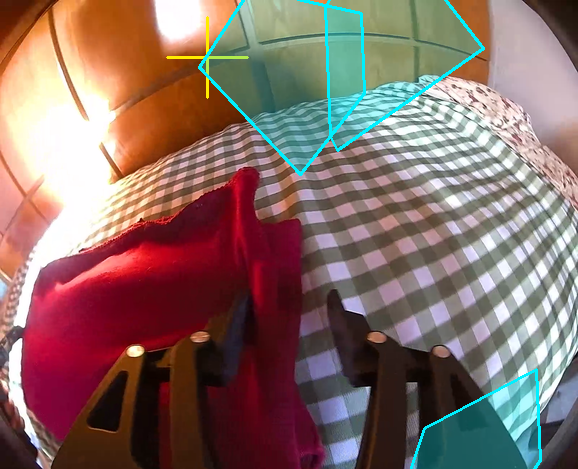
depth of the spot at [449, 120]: 26.6 centimetres
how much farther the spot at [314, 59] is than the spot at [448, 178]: 14.0 centimetres
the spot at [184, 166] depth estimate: 29.0 centimetres
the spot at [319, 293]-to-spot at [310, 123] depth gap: 15.5 centimetres
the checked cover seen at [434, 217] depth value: 17.0 centimetres
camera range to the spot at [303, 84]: 38.2 centimetres
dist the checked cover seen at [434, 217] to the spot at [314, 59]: 39.7 centimetres
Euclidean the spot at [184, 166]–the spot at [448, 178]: 34.7 centimetres
